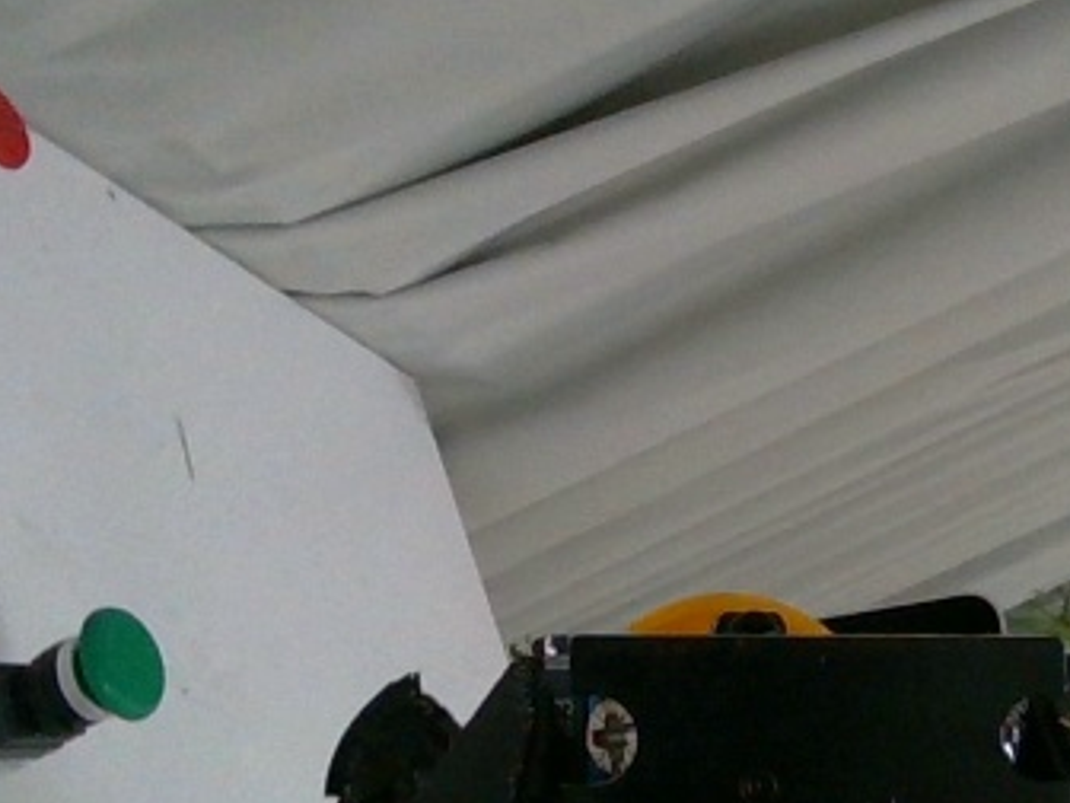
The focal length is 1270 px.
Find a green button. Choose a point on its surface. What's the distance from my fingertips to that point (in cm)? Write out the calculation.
Where the fingertips would meet: at (769, 661), depth ≈ 10.2 cm
Green button: at (122, 670), depth ≈ 40.6 cm
Forward = object depth − fingertip depth = 40.6 − 10.2 = 30.4 cm
Right of the fingertips ≈ -18.1 cm
Down from the fingertips ≈ 6.8 cm
Distance = √(forward² + right² + down²) = √(30.4² + (-18.1)² + 6.8²) = 36.0 cm
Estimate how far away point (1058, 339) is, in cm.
130.8
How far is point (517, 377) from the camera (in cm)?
100.9
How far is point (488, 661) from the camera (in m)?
0.92
